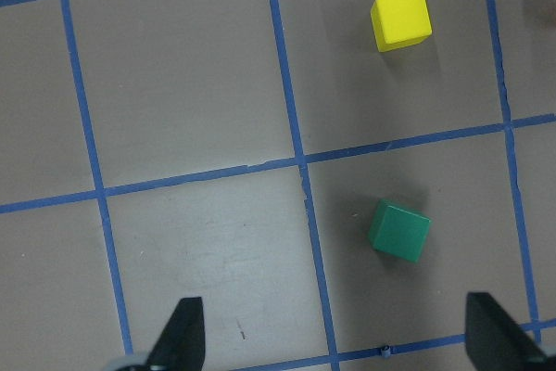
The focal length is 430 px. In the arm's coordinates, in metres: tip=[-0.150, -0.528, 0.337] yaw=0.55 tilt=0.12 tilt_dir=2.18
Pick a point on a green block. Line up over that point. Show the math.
Green block: at (399, 229)
Going straight down, the gripper lands at: (313, 200)
Error right in the image ≈ 0.088 m
Error up in the image ≈ -0.026 m
Image right, in the arm's axes = (cos(yaw), sin(yaw)) = (cos(0.55), sin(0.55)) = (0.853, 0.523)
Image up, in the arm's axes = (-sin(yaw), cos(yaw)) = (-0.523, 0.853)
Move = error right × image right + error up × image up = 0.088 × (0.853, 0.523) + (-0.026) × (-0.523, 0.853) = (0.089, 0.024) m
Target = tip + move = (-0.150, -0.528) + (0.089, 0.024) = (-0.061, -0.504) m
Length of the move = √(0.089² + 0.024²) = 0.092 m
Lined up to begin with (within 0.02 m)? 0.092 ≥ 0.02, so no
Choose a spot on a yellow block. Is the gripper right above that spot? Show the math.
Yellow block: at (399, 14)
Going straight down, the gripper lands at: (313, 200)
Error right in the image ≈ 0.092 m
Error up in the image ≈ 0.197 m
Image right, in the arm's axes = (cos(yaw), sin(yaw)) = (cos(0.55), sin(0.55)) = (0.853, 0.523)
Image up, in the arm's axes = (-sin(yaw), cos(yaw)) = (-0.523, 0.853)
Move = error right × image right + error up × image up = 0.092 × (0.853, 0.523) + 0.197 × (-0.523, 0.853) = (-0.025, 0.216) m
Target = tip + move = (-0.150, -0.528) + (-0.025, 0.216) = (-0.175, -0.312) m
Length of the move = √((-0.025)² + 0.216²) = 0.217 m
Lined up (within 0.02 m)? 0.217 ≥ 0.02, so no
